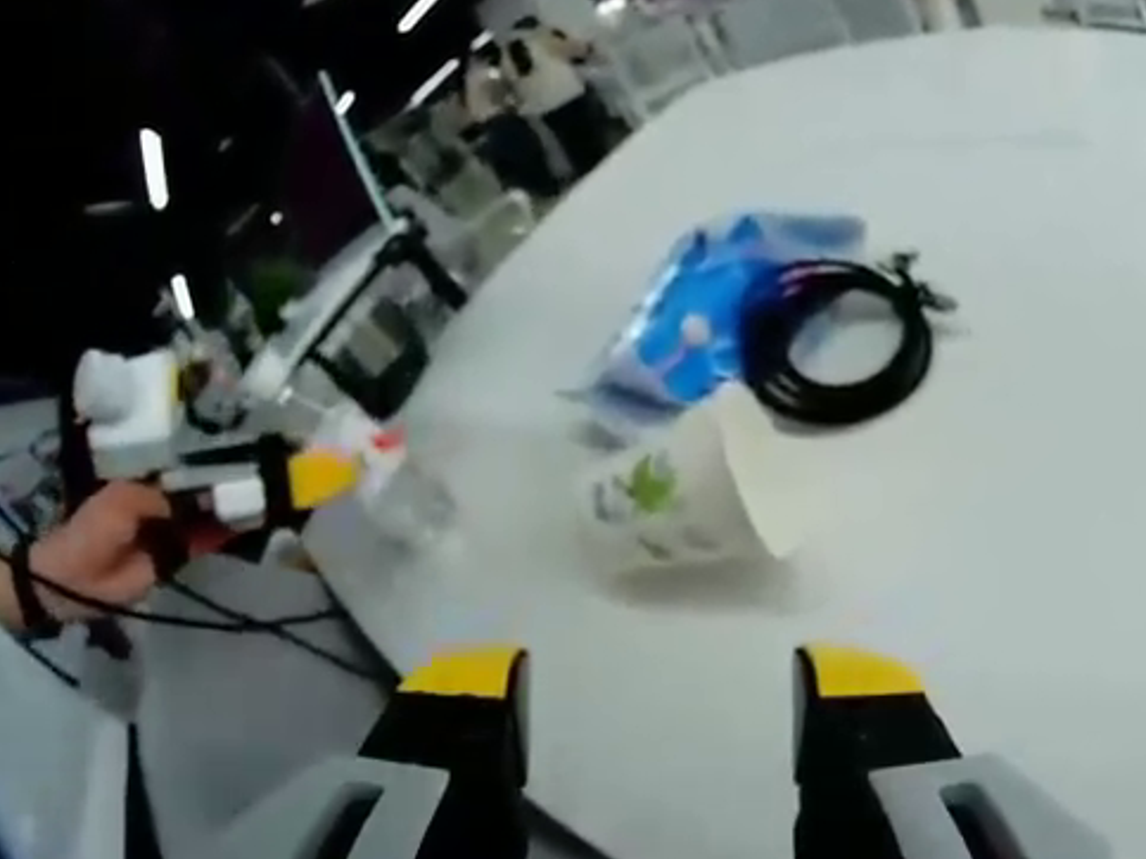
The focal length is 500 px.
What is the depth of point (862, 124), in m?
0.445
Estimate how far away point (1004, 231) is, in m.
0.250
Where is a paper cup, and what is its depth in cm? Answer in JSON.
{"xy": [703, 492], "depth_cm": 17.7}
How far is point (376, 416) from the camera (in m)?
0.539
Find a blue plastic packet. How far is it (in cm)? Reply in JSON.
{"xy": [677, 350], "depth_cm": 28.6}
